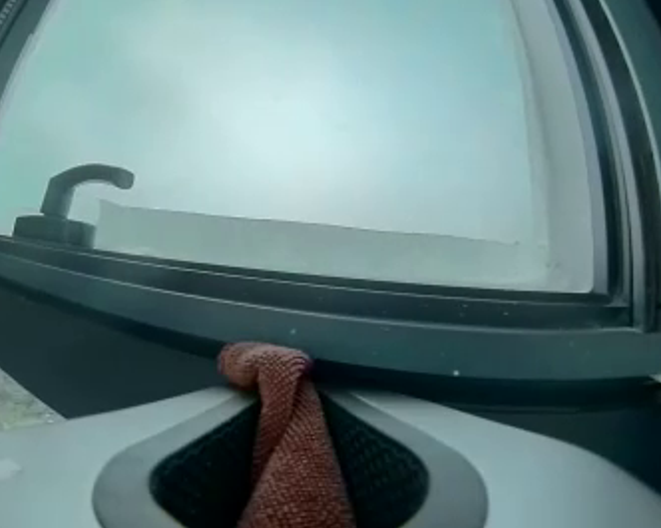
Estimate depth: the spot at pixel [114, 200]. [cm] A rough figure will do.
Somewhere near 23 centimetres.
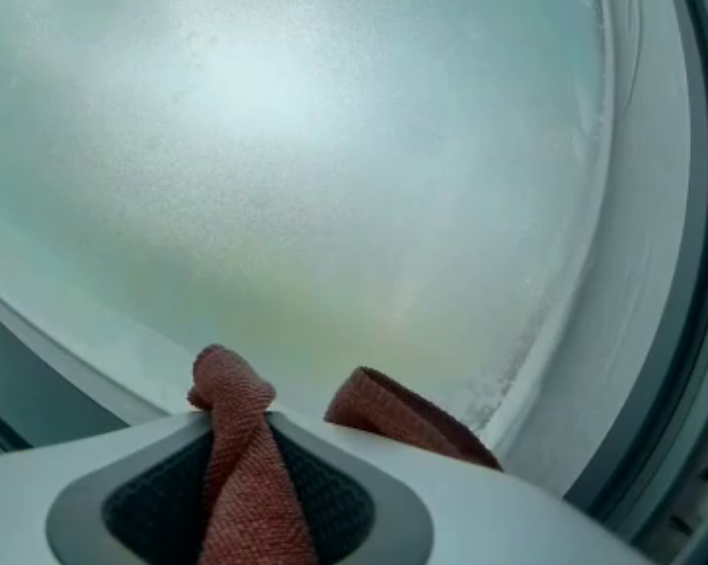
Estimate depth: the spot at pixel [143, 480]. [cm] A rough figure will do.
Somewhere near 5 centimetres.
